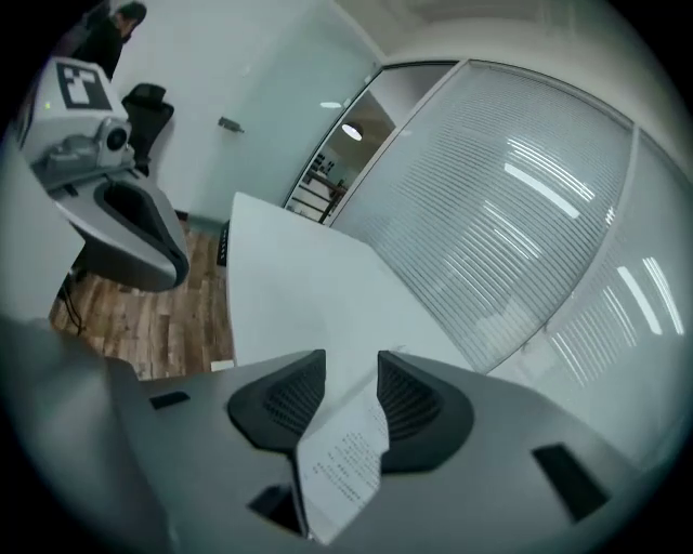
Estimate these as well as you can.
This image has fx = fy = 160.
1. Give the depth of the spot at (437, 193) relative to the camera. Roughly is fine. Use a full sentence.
The spot at (437, 193) sits 62 cm from the camera.
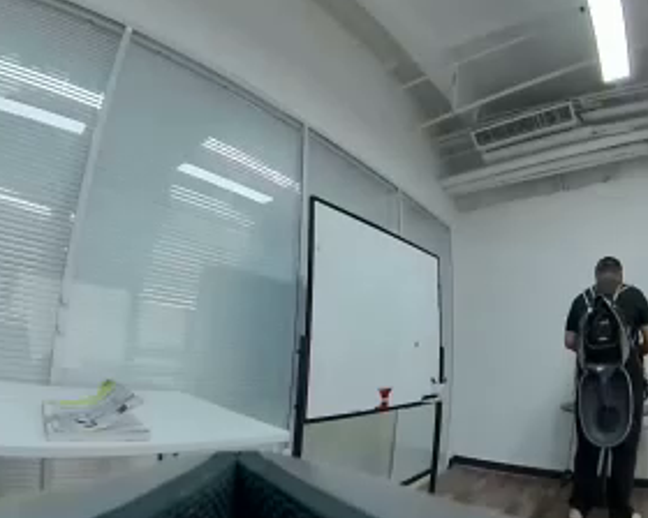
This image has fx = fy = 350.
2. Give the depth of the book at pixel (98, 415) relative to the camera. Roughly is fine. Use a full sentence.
The book at pixel (98, 415) sits 53 cm from the camera.
